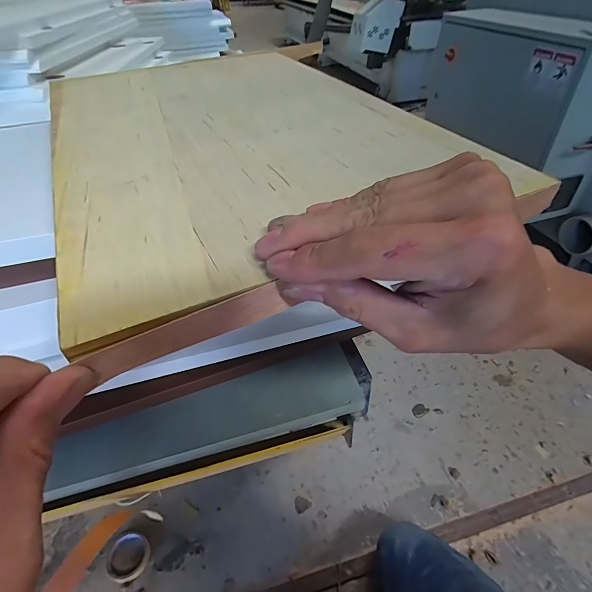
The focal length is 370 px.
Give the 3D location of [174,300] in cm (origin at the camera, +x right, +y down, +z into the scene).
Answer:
(-5.3, 0.2, 16.1)

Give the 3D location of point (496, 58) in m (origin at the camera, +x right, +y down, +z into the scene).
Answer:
(0.696, -0.822, 1.278)

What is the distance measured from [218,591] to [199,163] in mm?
842

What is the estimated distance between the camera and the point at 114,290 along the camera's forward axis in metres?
0.166

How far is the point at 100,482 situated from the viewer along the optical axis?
0.329 m

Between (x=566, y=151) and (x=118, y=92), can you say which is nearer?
(x=118, y=92)

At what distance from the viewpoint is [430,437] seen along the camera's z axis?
3.105 feet

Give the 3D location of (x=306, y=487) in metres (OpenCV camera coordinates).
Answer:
(0.025, 0.455, 0.876)

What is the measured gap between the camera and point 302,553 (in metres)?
0.779

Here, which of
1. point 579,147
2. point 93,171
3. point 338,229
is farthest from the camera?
point 579,147

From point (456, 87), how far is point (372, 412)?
134.6 centimetres

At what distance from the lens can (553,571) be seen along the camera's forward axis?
731 mm

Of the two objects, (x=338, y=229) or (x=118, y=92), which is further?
(x=118, y=92)

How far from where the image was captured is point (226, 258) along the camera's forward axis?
0.595 feet

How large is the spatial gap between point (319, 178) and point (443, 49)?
1657 mm

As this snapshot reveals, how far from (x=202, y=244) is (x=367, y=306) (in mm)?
90

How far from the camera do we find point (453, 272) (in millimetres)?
133

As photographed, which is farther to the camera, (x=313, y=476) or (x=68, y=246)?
(x=313, y=476)

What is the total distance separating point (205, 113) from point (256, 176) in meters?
0.134

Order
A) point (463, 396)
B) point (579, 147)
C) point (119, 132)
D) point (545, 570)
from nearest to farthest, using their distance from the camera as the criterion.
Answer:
point (119, 132) → point (545, 570) → point (463, 396) → point (579, 147)

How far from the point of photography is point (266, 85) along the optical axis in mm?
385

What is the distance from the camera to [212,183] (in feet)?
0.776

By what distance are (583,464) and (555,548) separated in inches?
8.71
